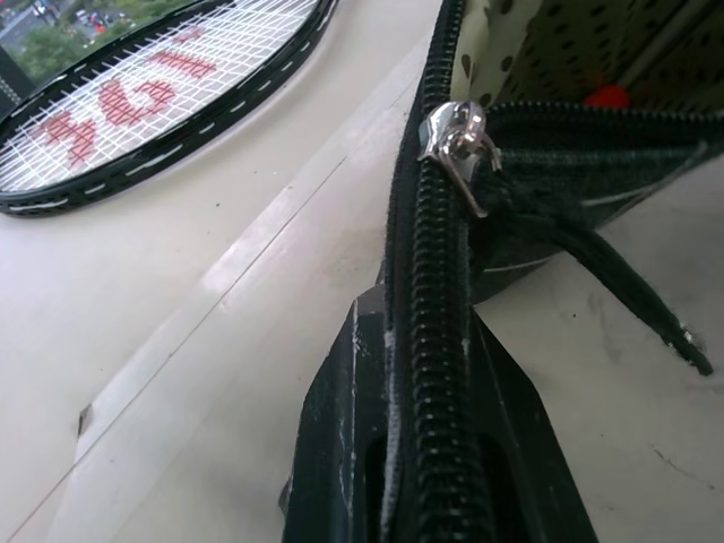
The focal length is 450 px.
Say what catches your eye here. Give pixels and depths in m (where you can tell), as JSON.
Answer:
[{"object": "metal slider", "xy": [458, 140], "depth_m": 0.059}, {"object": "red marker", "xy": [608, 95]}]

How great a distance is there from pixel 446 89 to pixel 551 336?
0.102 meters

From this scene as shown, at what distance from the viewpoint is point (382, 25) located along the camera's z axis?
0.325 metres

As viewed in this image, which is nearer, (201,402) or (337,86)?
(201,402)

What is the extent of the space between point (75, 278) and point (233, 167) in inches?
4.07

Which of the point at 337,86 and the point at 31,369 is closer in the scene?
the point at 31,369

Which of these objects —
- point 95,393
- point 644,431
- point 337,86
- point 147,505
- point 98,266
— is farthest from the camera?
point 337,86

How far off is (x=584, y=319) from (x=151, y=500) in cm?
15.6

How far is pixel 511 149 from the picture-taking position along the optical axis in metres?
0.064

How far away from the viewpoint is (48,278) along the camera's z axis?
238 millimetres

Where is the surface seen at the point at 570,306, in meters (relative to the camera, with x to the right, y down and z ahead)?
(0.069, 0.011, 0.148)

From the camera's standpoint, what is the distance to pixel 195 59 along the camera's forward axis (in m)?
0.349

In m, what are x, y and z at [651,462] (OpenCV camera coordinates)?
(0.075, 0.049, 0.115)

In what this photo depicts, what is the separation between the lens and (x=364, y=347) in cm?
6.7

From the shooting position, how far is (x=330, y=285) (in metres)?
0.184

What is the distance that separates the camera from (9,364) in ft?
0.662

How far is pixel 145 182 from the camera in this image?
274mm
